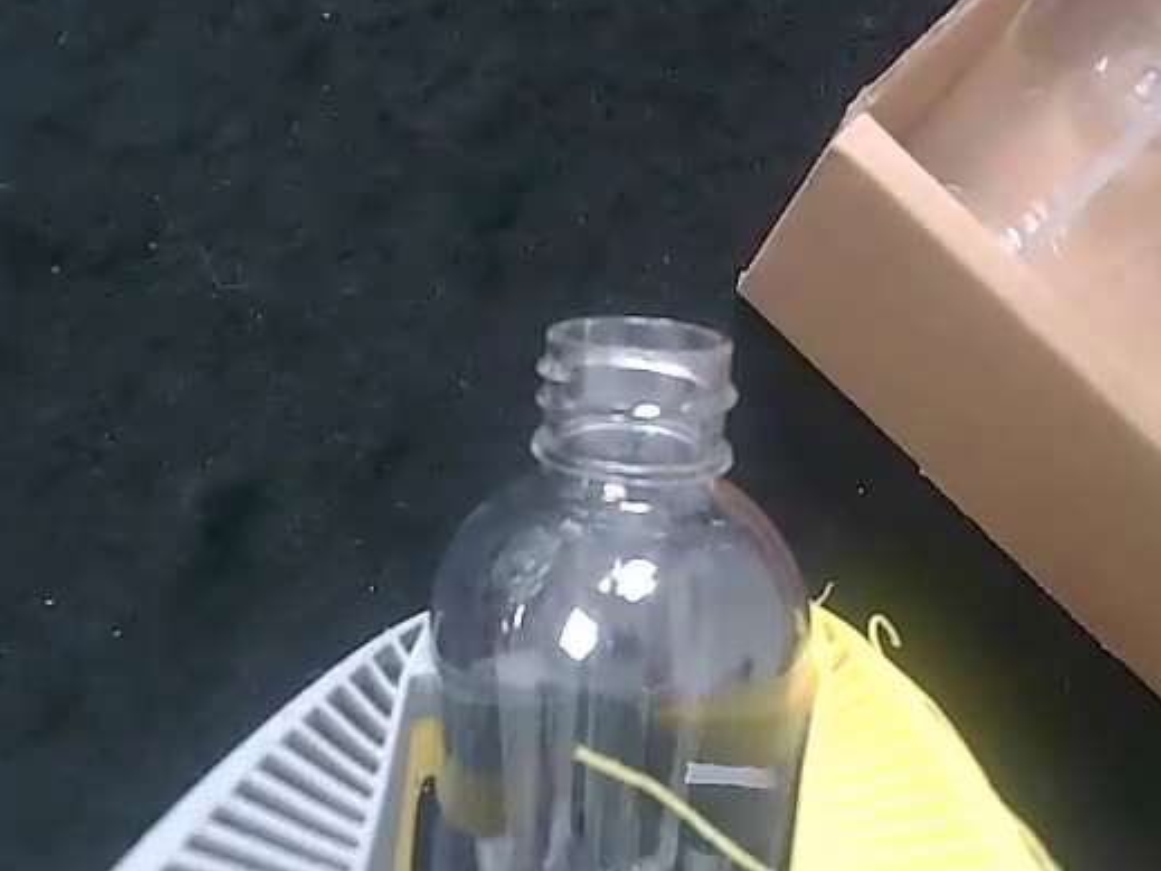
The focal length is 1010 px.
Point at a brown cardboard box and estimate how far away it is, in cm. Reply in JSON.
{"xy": [1153, 469], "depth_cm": 16.6}
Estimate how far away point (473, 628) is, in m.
0.109
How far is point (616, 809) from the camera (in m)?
0.103
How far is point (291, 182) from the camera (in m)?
0.206
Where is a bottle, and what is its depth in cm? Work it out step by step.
Position in the image: (620, 605)
Opposite edges: (440, 683), (809, 688)
Size in pixels = √((809 - 440)² + (688 - 683)²) = 369 px
Physical size ≈ 4.0 cm
Distance from the camera = focal length × physical size / size in pixels = 1010 × 4.0 / 369 = 10.9 cm
